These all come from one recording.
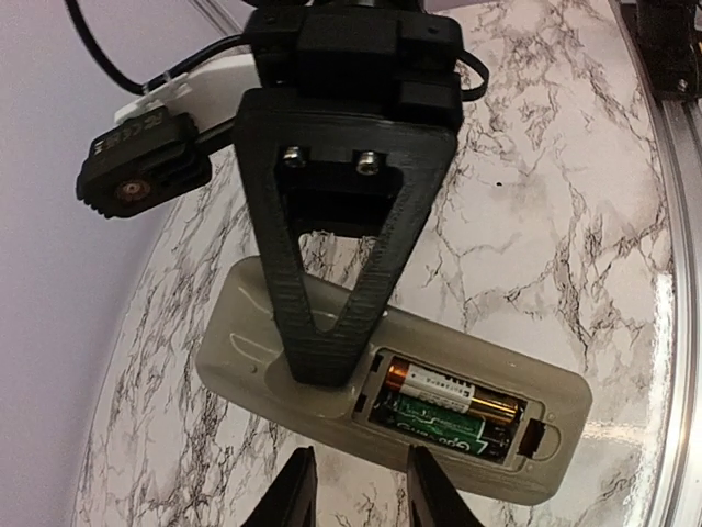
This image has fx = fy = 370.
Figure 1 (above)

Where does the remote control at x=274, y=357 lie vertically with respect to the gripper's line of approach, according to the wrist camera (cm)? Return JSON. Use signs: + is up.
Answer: {"up_cm": 2.1}
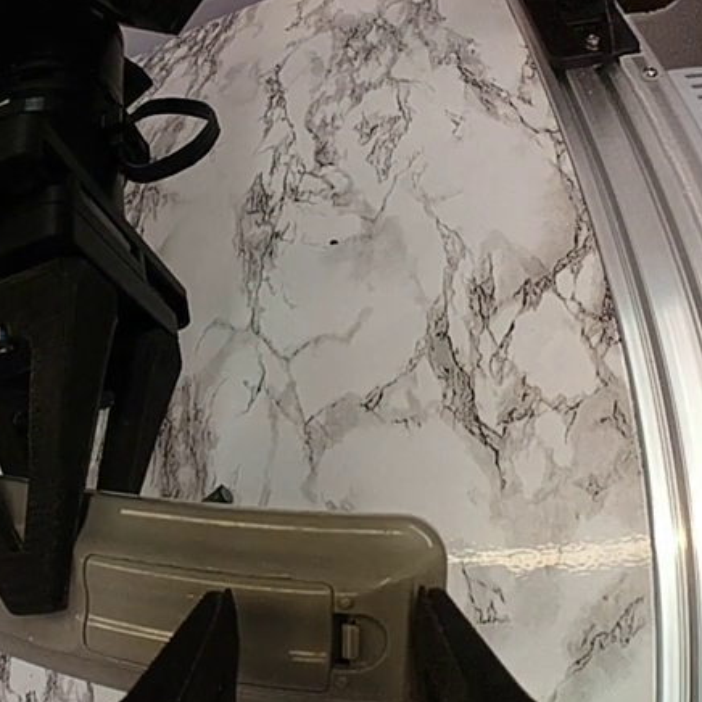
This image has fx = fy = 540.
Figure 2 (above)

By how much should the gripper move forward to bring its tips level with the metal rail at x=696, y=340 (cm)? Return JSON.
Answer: {"result_cm": 13.6}
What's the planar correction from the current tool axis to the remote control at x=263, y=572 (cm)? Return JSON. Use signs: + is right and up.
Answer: {"right_cm": -1.2, "up_cm": 0.2}
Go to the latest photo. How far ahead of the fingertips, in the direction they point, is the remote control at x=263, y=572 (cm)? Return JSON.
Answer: {"result_cm": 0.9}
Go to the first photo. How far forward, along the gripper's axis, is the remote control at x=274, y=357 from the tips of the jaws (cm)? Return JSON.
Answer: {"result_cm": 2.2}
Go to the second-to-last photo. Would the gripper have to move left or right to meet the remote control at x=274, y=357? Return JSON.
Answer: {"result": "left"}
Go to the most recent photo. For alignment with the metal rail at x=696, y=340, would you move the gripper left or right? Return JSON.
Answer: {"result": "right"}
